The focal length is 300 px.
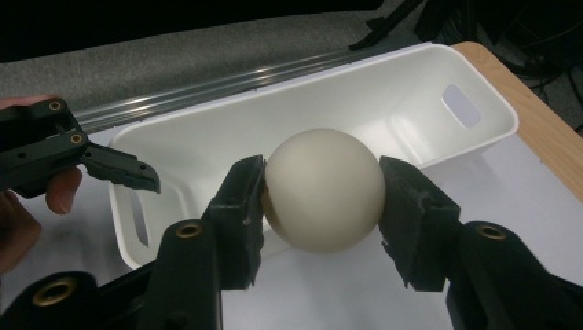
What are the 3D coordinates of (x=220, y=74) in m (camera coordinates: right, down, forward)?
(-0.301, -0.385, 1.280)

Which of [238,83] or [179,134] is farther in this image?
[238,83]

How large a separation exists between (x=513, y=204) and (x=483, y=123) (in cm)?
10.6

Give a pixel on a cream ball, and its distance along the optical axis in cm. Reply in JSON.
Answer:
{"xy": [323, 200], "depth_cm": 8.4}

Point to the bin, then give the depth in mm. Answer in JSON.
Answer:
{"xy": [385, 90], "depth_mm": 275}

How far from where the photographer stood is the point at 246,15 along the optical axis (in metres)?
1.25

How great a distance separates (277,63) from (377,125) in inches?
42.92

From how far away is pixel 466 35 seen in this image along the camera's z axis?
3.842 feet

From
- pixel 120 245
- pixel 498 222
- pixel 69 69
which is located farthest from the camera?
pixel 69 69

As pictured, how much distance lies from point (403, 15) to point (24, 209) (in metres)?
1.36

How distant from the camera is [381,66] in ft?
0.79

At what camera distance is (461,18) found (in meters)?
1.18

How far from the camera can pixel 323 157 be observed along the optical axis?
0.09 meters

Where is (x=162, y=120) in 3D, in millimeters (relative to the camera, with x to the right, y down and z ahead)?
(-85, -29, 197)

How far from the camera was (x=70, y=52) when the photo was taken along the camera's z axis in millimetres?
1306

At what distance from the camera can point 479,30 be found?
1.18m

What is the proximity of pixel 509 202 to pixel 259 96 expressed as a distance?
26.2cm

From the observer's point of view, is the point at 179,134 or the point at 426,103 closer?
the point at 179,134

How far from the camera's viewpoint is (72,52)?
51.43 inches
